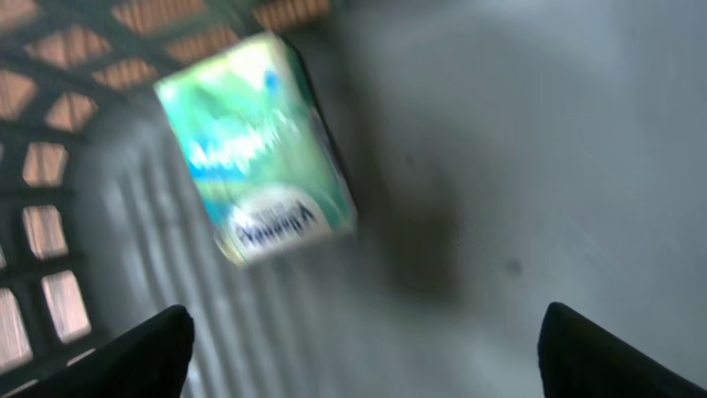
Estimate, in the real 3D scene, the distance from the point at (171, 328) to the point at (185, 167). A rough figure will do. That's roughly 97 mm.
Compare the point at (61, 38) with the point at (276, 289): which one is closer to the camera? The point at (61, 38) sits closer.
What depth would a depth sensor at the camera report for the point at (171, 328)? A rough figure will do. About 86 mm.
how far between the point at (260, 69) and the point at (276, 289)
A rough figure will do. It comes to 94 mm.
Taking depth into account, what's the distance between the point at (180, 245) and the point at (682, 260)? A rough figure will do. 210 mm
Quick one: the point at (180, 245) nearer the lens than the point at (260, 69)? No
